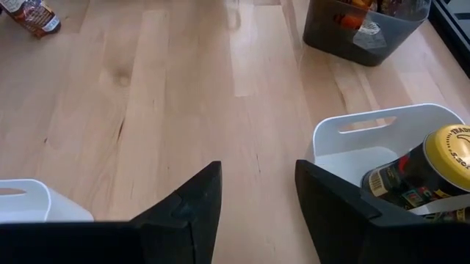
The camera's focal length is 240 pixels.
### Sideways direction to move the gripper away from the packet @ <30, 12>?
right

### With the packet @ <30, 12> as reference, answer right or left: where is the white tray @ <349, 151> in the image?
right

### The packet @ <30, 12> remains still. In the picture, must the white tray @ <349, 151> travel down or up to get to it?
up

